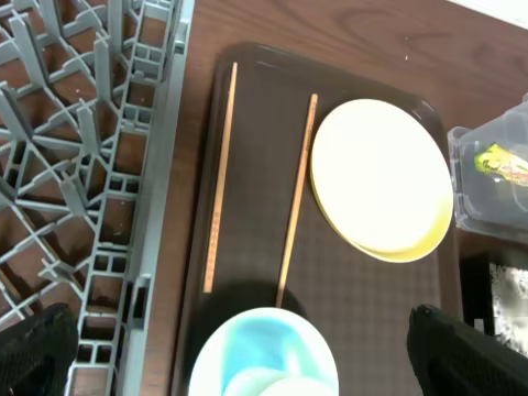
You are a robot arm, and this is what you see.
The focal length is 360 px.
The sideways correction needed to align the end effector with the blue bowl near [264, 347] is 2.3 centimeters right.
The remaining forward travel before the fingers are even with the blue bowl near [264, 347] is 15.1 centimeters.
